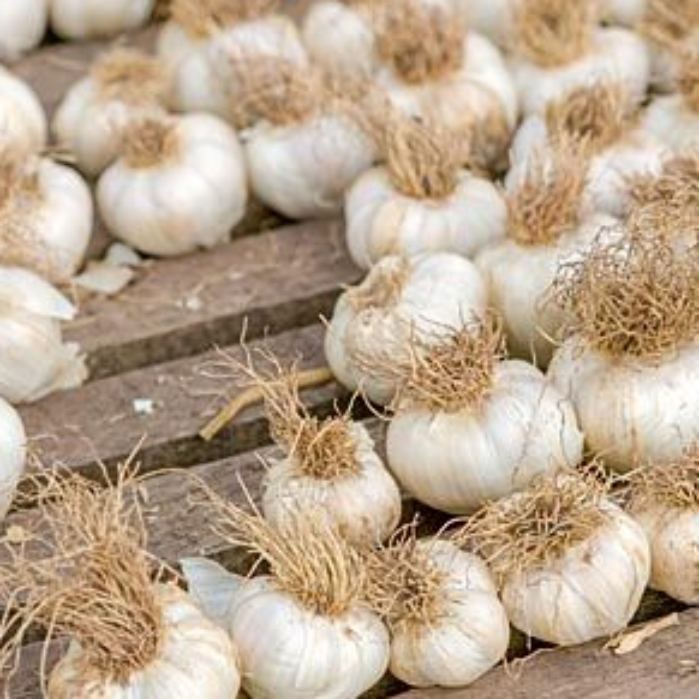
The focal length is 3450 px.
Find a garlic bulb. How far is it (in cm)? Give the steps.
Position in the image: (647, 339)
Edges: (630, 467), (661, 212)
Size in pixels = sqrt((661 - 630)^2 + (467 - 212)^2) = 257 px
True size: about 8.0 cm
Distance = focal length * true size / size in pixels = 3450 * 8.0 / 257 = 107.4 cm
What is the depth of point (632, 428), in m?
1.078
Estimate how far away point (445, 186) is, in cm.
118.9
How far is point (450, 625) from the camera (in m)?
1.023
